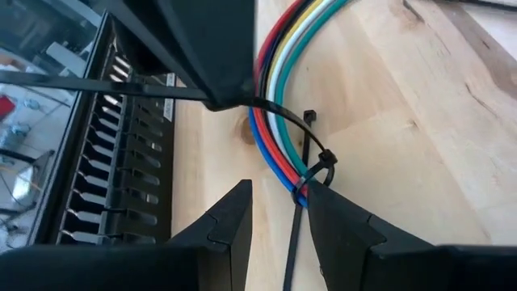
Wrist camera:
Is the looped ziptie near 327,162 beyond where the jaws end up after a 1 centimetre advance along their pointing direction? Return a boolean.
true
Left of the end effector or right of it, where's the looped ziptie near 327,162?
right
